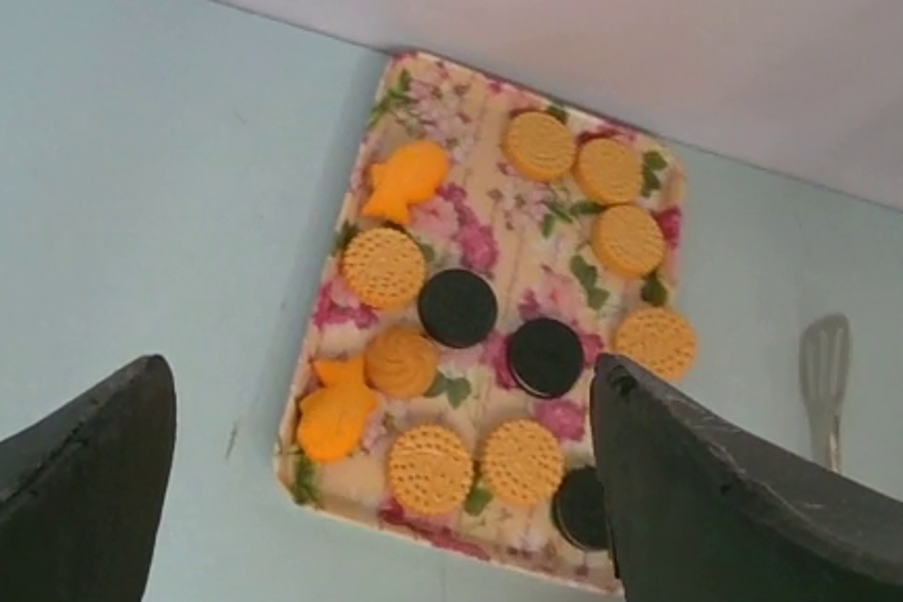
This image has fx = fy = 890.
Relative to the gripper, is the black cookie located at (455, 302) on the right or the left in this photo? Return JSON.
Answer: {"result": "right"}
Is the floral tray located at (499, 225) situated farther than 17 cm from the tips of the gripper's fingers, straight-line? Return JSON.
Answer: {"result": true}
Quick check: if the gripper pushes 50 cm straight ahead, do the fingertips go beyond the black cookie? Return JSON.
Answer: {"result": true}
